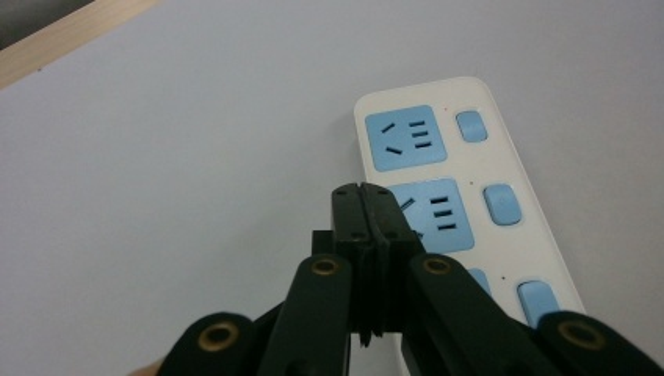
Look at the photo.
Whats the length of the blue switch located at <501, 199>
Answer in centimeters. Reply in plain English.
The object referred to as the blue switch located at <501, 199> is roughly 1.7 cm long.
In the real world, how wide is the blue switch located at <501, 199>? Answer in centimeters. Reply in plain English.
The blue switch located at <501, 199> has a width of 1.2 cm.
